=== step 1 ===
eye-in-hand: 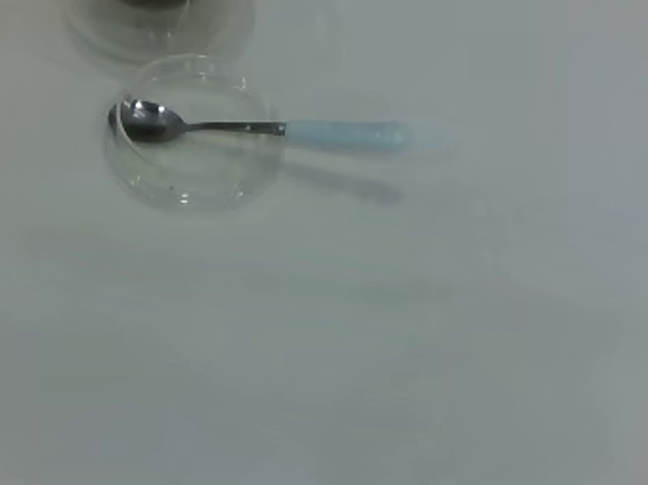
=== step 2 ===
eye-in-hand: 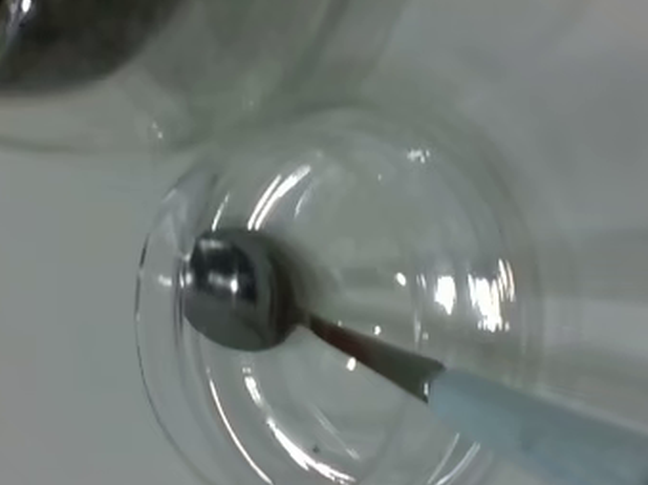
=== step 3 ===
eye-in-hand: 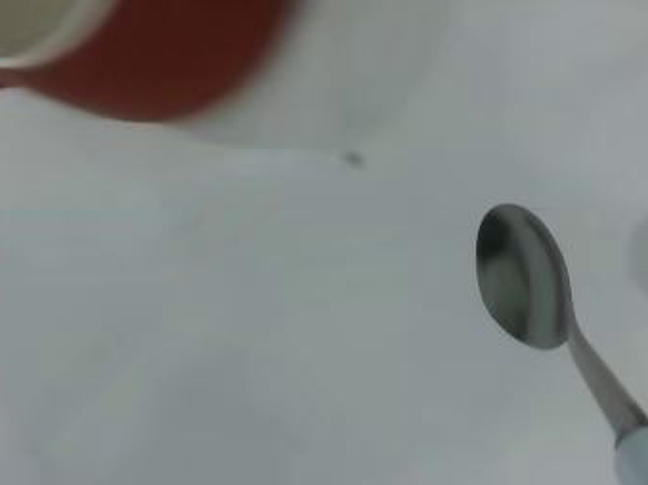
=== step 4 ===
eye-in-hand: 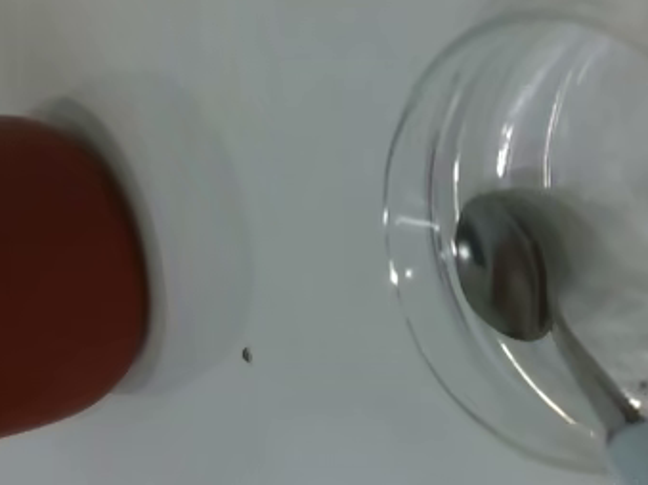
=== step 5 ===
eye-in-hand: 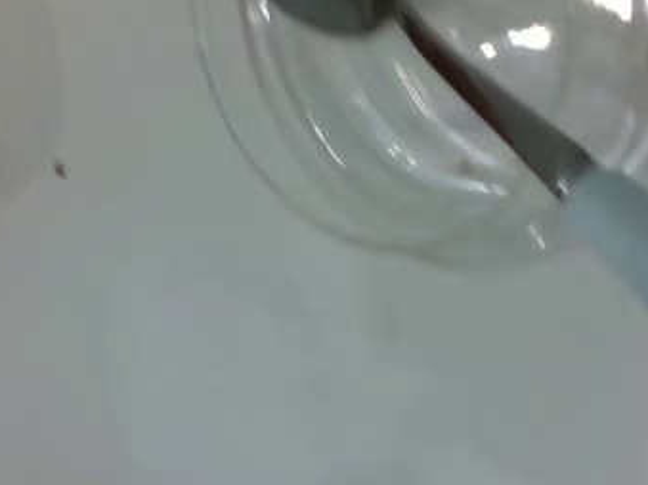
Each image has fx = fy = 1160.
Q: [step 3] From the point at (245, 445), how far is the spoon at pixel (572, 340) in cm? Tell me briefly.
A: Estimated: 11.3 centimeters.
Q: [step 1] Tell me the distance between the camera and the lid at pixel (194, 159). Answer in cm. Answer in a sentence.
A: It's roughly 56.7 centimeters from the lens.
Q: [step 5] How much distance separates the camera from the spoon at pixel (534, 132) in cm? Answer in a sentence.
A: The spoon at pixel (534, 132) sits about 18.5 centimeters away.
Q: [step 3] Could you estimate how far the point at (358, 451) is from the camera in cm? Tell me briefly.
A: 35.6 centimeters.
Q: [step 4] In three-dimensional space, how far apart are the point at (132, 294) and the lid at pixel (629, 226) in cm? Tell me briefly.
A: Estimated: 16.5 centimeters.
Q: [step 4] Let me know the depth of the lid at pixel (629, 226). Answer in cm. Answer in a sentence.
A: It's roughly 20.0 centimeters from the lens.
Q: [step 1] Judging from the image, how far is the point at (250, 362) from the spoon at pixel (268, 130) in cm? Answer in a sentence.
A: It's about 13.0 centimeters.
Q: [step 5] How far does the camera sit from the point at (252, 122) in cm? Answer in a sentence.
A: It's about 22.9 centimeters away.
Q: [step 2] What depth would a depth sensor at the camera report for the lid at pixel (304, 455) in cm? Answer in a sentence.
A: That's 24.5 centimeters.
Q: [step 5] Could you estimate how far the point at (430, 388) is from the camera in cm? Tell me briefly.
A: 21.8 centimeters from the camera.
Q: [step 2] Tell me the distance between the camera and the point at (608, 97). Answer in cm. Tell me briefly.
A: Around 20.0 centimeters.
